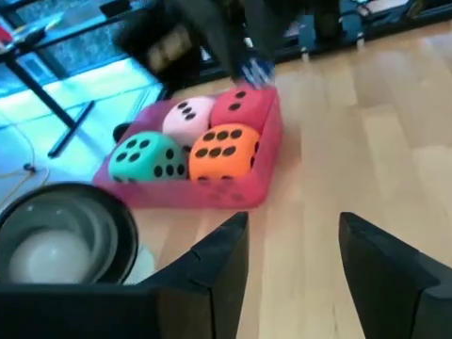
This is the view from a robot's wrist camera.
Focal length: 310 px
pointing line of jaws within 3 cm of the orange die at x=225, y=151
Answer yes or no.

No.

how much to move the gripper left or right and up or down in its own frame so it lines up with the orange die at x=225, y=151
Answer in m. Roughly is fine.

0.06 m left / 0.05 m down.

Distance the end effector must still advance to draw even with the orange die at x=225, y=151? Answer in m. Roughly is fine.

0.26 m.

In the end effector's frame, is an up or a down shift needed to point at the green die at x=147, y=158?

Down.

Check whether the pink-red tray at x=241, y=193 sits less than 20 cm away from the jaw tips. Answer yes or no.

No.

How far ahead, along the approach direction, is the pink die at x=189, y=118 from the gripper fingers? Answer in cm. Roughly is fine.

35 cm.

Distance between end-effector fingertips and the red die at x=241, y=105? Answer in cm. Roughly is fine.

34 cm.

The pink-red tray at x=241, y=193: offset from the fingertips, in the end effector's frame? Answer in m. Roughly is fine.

0.04 m left / 0.10 m down / 0.25 m forward.

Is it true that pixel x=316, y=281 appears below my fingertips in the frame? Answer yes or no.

Yes.

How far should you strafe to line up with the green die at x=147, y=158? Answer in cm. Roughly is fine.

17 cm left.

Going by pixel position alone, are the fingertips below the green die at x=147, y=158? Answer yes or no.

Yes.

